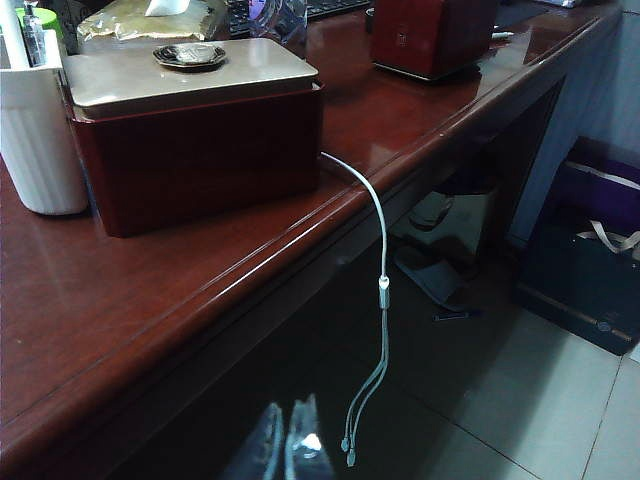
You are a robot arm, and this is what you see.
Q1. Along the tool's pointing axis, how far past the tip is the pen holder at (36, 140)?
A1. About 194 millimeters.

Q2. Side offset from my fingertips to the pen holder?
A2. 164 millimeters left.

